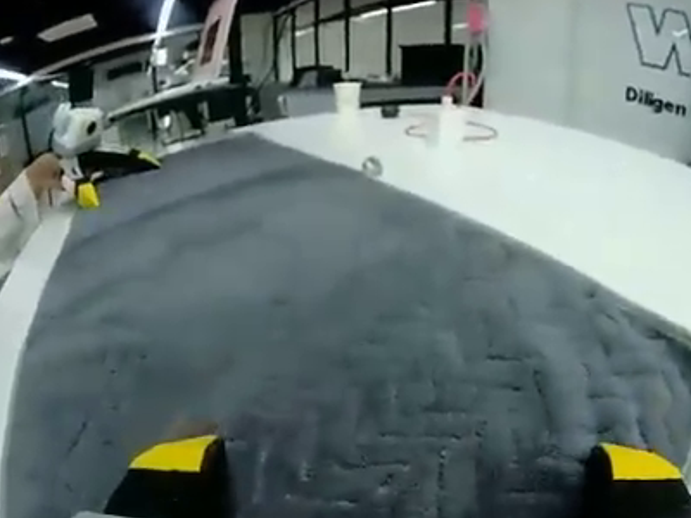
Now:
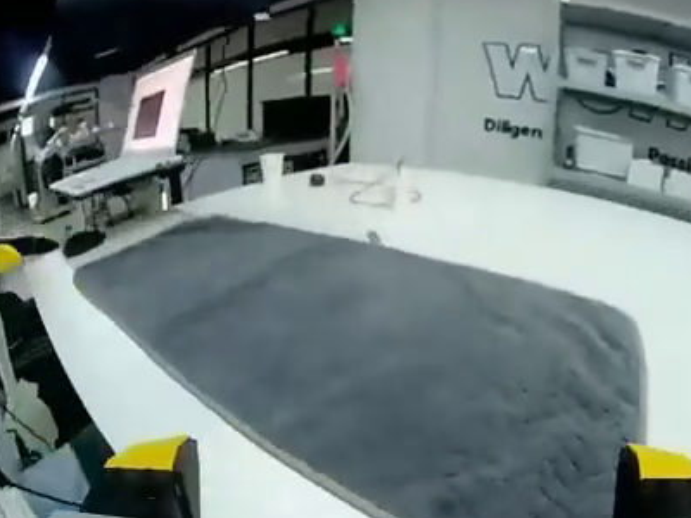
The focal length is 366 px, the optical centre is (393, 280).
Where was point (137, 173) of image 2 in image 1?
[181, 94]
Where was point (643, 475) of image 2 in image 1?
on the gripper
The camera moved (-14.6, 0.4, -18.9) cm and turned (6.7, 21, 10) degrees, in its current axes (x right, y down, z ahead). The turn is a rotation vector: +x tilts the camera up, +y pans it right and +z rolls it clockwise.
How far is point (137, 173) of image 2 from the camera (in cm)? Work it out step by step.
In image 1: (181, 94)
Lens distortion: too large to triangulate
Depth by eye ≈ 57.8 cm
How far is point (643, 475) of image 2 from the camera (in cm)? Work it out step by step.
In image 1: it moves with the camera, so can't triangulate
Depth by eye ≈ 7.3 cm
